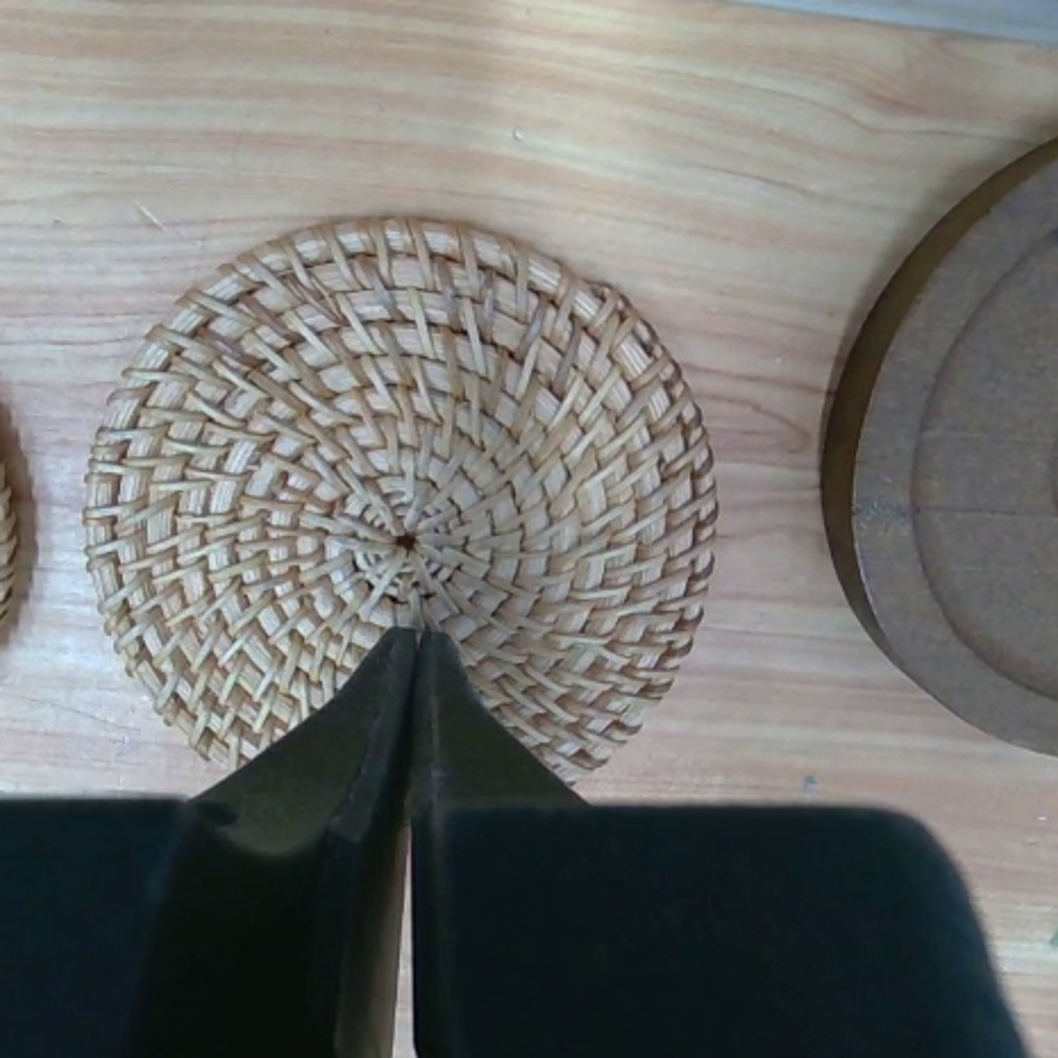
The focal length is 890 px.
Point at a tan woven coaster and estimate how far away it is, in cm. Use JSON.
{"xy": [398, 421], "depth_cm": 14.3}
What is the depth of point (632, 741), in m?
0.17
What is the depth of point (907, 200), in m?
0.14
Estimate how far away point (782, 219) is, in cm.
13.9
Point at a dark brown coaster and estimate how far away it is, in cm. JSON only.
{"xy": [1009, 437], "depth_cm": 14.1}
